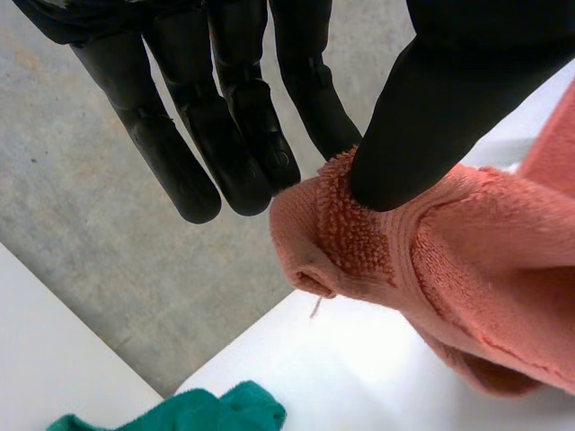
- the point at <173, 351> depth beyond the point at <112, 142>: 8.8 centimeters
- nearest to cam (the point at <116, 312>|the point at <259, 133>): the point at <259, 133>
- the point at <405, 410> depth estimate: 35.8 centimeters
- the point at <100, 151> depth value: 58.1 centimeters
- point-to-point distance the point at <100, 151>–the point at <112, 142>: 2.5 centimeters
